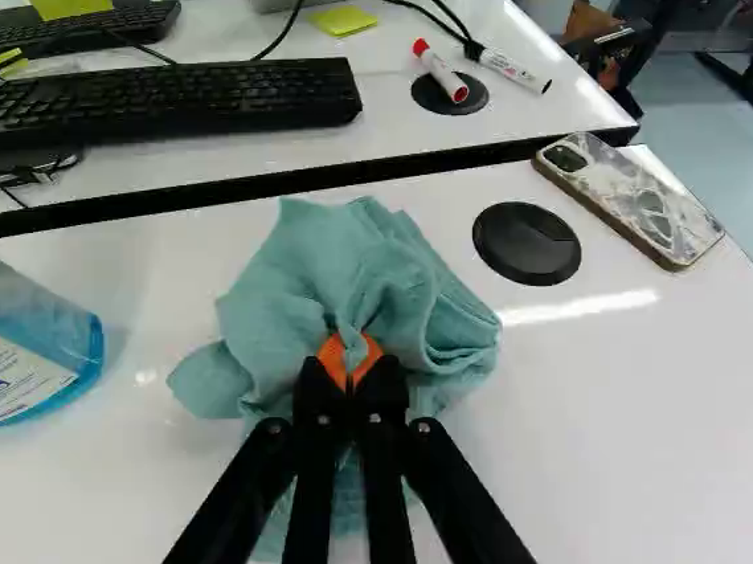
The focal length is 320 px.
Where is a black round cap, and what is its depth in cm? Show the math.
Pixel: (527, 244)
Endpoints: (476, 218), (577, 269)
Size in the image = sqrt((577 - 476)^2 + (269 - 218)^2) = 113 px
Physical size: about 9.1 cm
Distance = focal length * physical size / size in the image = 320 * 9.1 / 113 = 25.8 cm
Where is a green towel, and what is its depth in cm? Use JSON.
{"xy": [297, 274], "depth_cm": 16.0}
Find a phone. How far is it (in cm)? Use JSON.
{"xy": [634, 199], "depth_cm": 28.2}
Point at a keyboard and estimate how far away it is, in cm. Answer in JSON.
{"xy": [150, 102], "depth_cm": 31.5}
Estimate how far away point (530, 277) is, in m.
0.255
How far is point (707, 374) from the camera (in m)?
0.215
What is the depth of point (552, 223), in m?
0.280
